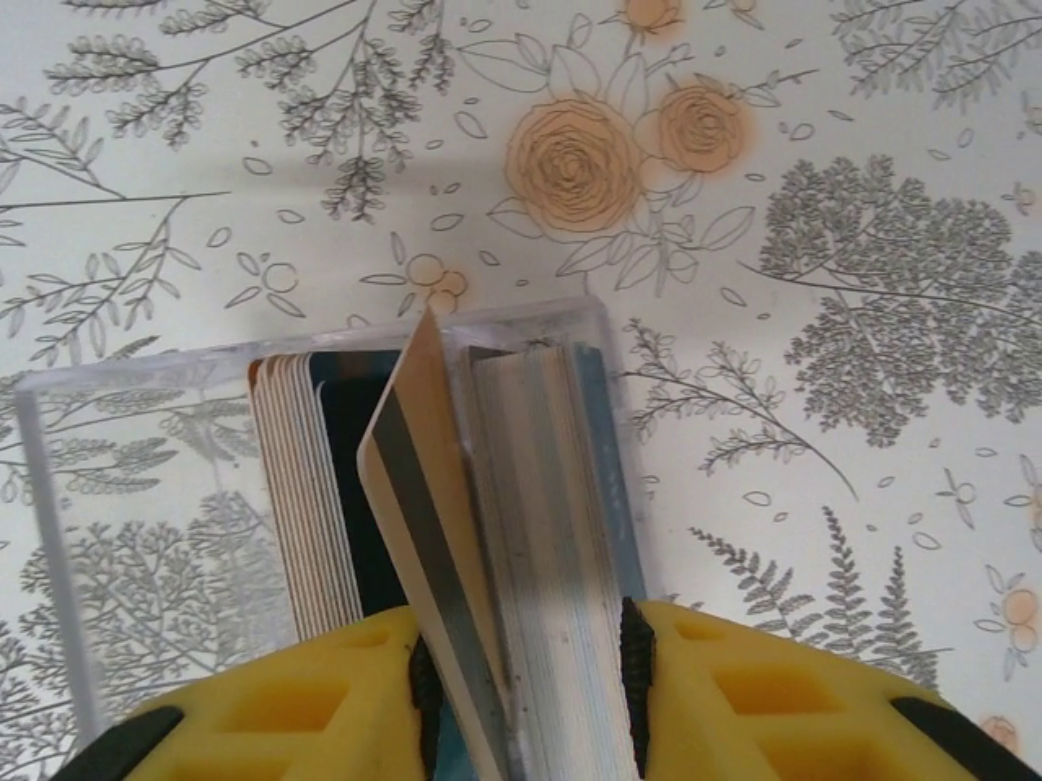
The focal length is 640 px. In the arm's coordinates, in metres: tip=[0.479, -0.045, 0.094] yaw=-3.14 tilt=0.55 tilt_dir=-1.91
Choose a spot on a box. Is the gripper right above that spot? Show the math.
Box: pixel (98, 488)
Where the gripper would land: (508, 597)
Error right in the picture ≈ -0.091 m
Error up in the picture ≈ 0.017 m
Picture right, in the arm's axes = (cos(yaw), sin(yaw)) = (cos(-3.14), sin(-3.14)) = (-1.000, -0.002)
Picture up, in the arm's axes = (-sin(yaw), cos(yaw)) = (0.002, -1.000)
Move = error right · picture right + error up · picture up = -0.091 · (-1.000, -0.002) + 0.017 · (0.002, -1.000) = (0.091, -0.017) m
New position = tip + move = (0.479, -0.045) + (0.091, -0.017) = (0.570, -0.062) m
Length of the move = √(0.091² + (-0.017)²) = 0.093 m
Lined up (within 0.02 m)? 0.093 ≥ 0.02, so no
